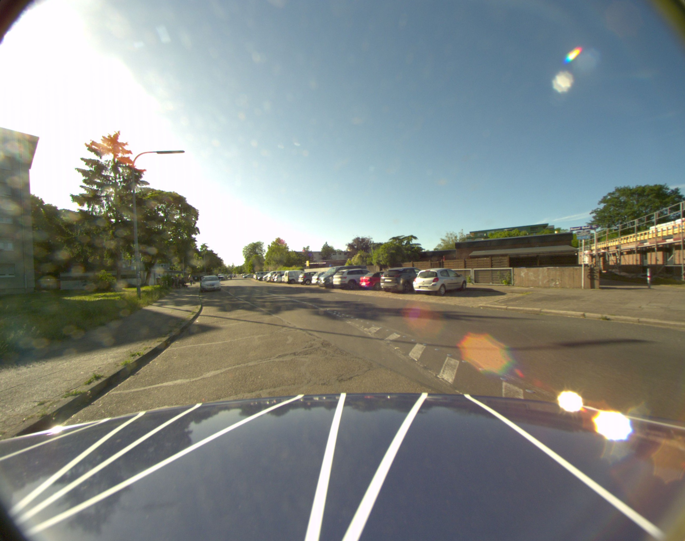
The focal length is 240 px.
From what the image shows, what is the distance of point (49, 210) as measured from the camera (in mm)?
35685

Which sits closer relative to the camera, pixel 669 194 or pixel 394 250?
pixel 394 250

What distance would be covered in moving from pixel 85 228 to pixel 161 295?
14240 mm

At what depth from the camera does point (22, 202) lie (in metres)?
24.4

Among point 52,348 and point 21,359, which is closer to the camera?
point 21,359

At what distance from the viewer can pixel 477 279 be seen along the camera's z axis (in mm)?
17024

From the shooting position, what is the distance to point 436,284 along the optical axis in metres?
13.1

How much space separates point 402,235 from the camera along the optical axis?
3228 centimetres

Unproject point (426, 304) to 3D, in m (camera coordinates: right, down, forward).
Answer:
(3.76, 1.42, 10.87)

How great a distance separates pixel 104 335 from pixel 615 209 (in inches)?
3266

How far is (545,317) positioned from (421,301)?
4989mm

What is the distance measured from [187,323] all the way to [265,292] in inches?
454

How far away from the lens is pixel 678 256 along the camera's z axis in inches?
592

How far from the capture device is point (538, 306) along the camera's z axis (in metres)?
8.85

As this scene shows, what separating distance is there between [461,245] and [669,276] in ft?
41.1

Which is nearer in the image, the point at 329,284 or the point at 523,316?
the point at 523,316

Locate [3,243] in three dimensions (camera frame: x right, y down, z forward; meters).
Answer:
(-33.31, -2.92, 23.51)

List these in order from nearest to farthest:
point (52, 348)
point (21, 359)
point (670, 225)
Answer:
point (21, 359)
point (52, 348)
point (670, 225)

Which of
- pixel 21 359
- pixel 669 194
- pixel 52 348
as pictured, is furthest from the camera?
pixel 669 194

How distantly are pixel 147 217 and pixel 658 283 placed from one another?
4178 cm

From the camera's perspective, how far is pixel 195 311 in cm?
1075

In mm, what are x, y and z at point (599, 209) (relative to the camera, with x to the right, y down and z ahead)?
(58821, -14677, 55309)

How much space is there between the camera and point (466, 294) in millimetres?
13477
